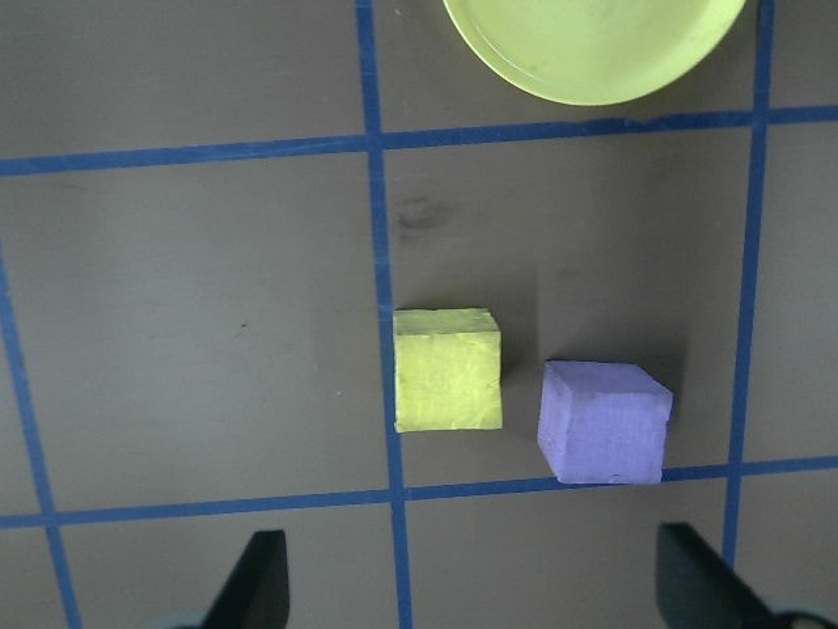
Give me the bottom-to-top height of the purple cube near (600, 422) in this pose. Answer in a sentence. As it sits, the purple cube near (600, 422) is 2.5 inches tall.
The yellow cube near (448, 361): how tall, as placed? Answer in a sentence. In this pose, the height of the yellow cube near (448, 361) is 2.4 inches.
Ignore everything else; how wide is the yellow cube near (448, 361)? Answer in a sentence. The real-world width of the yellow cube near (448, 361) is close to 2.3 inches.
